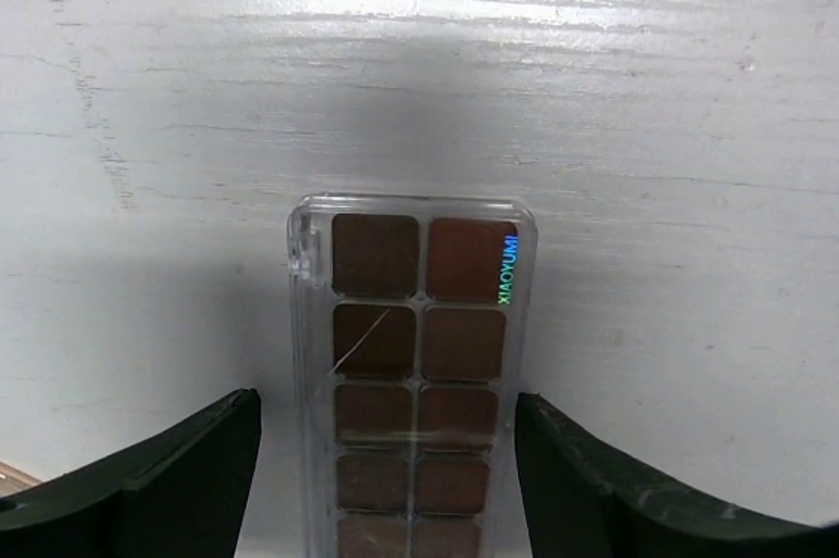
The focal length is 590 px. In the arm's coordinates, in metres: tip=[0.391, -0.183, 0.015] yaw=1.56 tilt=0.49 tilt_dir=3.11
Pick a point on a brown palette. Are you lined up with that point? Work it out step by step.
Brown palette: at (405, 469)
Going straight down, the gripper lands at: (384, 404)
Error right in the image ≈ 0.006 m
Error up in the image ≈ -0.019 m
Image right, in the arm's axes = (cos(yaw), sin(yaw)) = (cos(1.56), sin(1.56)) = (0.011, 1.000)
Image up, in the arm's axes = (-sin(yaw), cos(yaw)) = (-1.000, 0.011)
Move = error right · image right + error up · image up = 0.006 · (0.011, 1.000) + (-0.019) · (-1.000, 0.011) = (0.019, 0.006) m
Goal = tip + move = (0.391, -0.183) + (0.019, 0.006) = (0.410, -0.177) m
Distance to move = √(0.019² + 0.006²) = 0.01992 m
Lined up (within 0.02 m)? 0.01992 < 0.02, so yes
